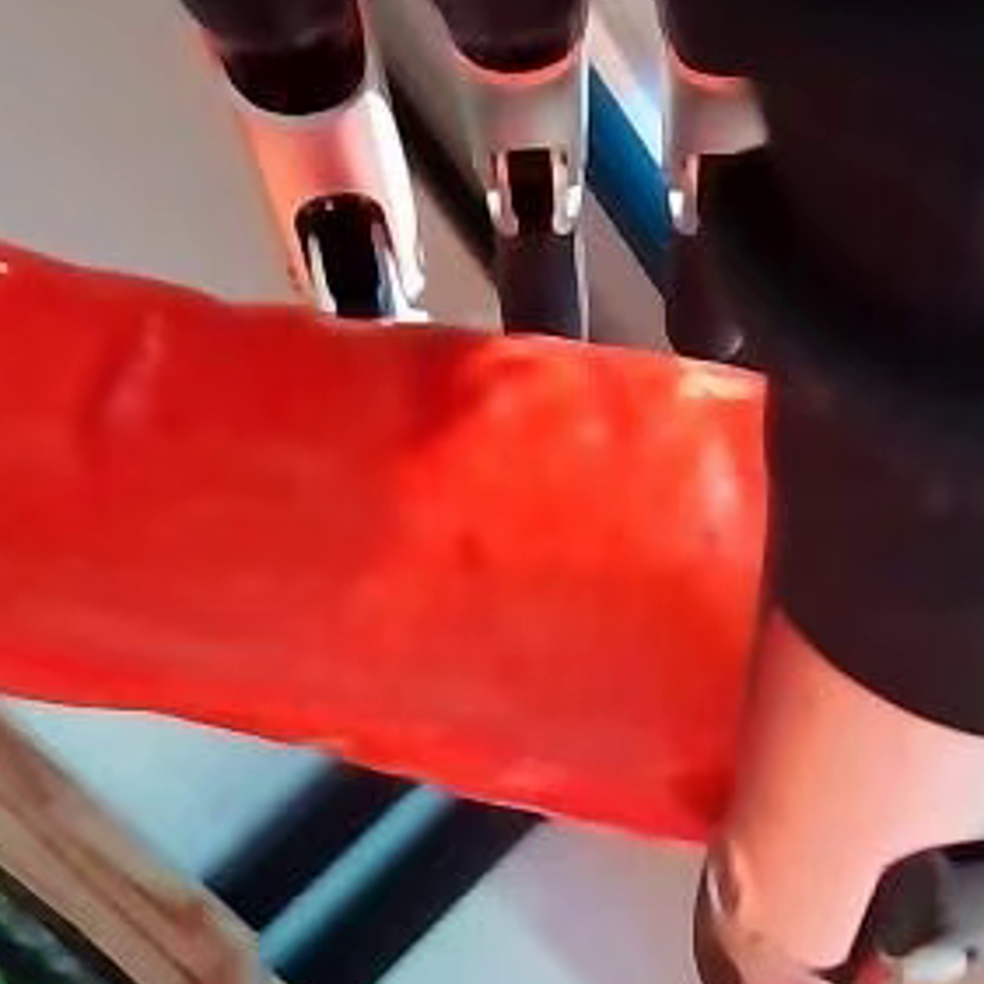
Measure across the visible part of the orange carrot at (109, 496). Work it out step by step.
Actual span ≈ 5.0 cm
Opposite edges: (69, 704), (151, 281)
Apparent span = √((151 − 69)² + (704 − 281)²) = 431 px
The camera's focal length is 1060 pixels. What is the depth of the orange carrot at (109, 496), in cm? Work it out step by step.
Depth = focal length × actual span / apparent span = 1060 × 5.0 / 431 = 12.3 cm
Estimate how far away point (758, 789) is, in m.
0.096
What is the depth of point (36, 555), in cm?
11.6
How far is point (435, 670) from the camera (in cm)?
11.4
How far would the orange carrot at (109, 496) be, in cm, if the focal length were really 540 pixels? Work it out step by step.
Depth = focal length × actual span / apparent span = 540 × 5.0 / 431 = 6.3 cm
